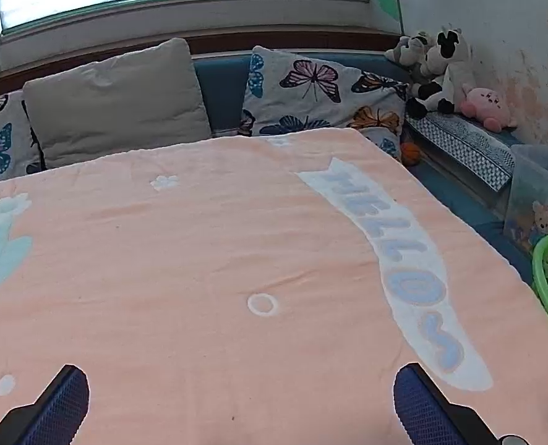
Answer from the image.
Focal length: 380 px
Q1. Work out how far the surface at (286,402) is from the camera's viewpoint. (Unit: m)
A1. About 0.238 m

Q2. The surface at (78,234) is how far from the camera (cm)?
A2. About 41.5 cm

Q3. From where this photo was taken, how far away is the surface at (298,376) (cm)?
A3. About 25.6 cm

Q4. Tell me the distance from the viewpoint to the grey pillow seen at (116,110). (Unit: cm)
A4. About 112.0 cm

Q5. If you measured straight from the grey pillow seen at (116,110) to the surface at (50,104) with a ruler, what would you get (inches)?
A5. About 9.6 in

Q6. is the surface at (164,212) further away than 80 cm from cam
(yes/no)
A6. No

